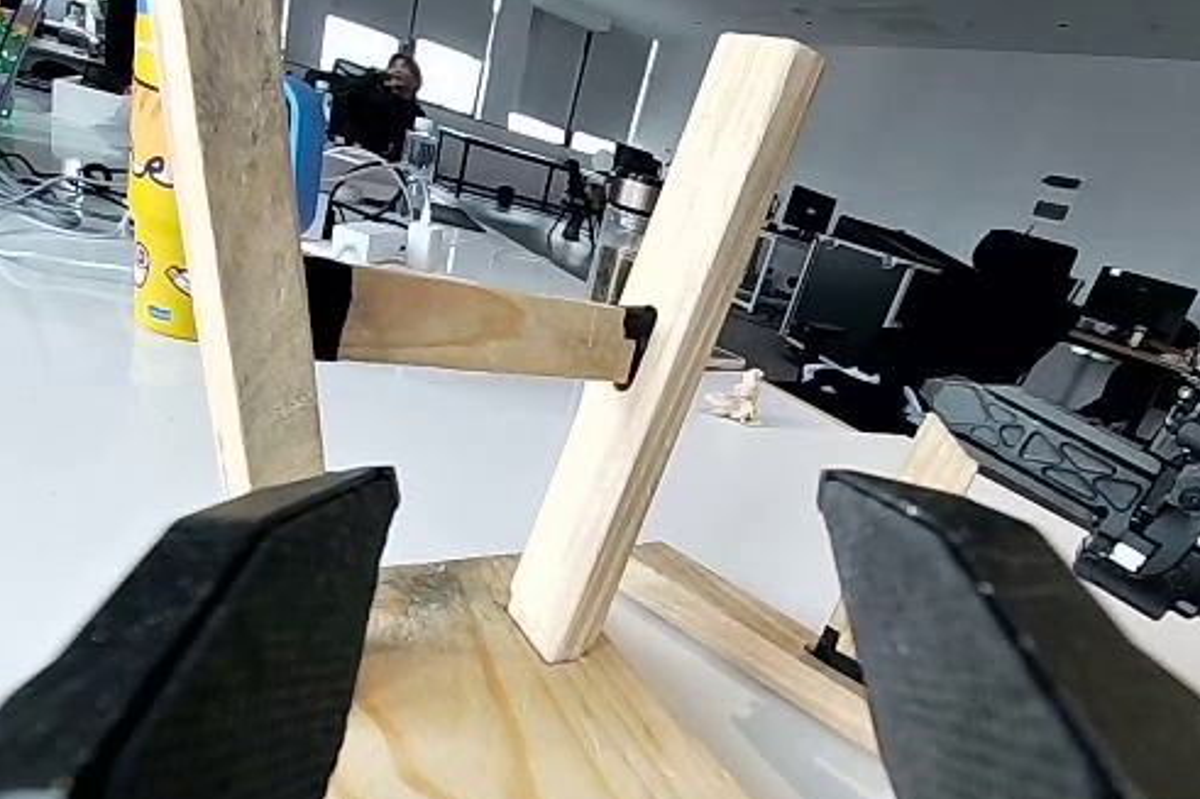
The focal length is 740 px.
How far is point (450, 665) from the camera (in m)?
0.239
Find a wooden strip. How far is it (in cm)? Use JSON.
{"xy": [761, 81], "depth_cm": 22.5}
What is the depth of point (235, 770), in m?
0.061
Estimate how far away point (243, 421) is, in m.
0.169
